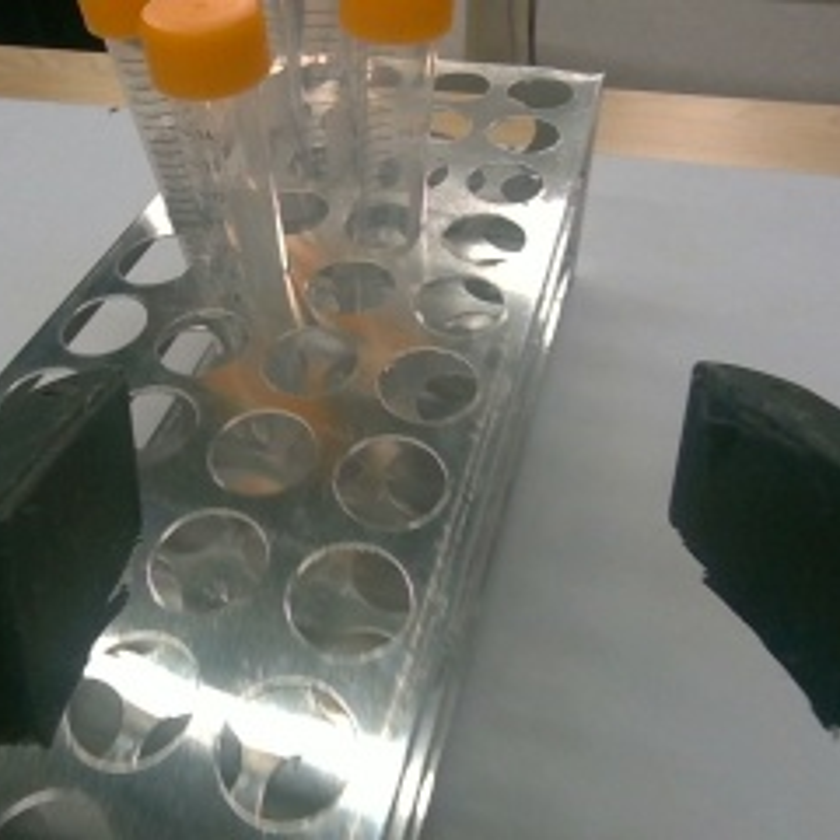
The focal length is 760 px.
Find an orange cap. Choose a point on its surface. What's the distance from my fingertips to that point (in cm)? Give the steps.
Where the fingertips would meet: at (412, 478), depth ≈ 11.2 cm
Orange cap: at (208, 47), depth ≈ 12.2 cm
Ahead = object depth − fingertip depth = 12.2 − 11.2 = 1.0 cm
Right of the fingertips ≈ -3.2 cm
Down from the fingertips ≈ -6.9 cm
Total distance = √(ahead² + right² + down²) = √(1.0² + (-3.2)² + (-6.9)²) = 7.7 cm
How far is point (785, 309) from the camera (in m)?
0.257
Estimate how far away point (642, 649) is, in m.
0.183
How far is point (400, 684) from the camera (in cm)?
10.6
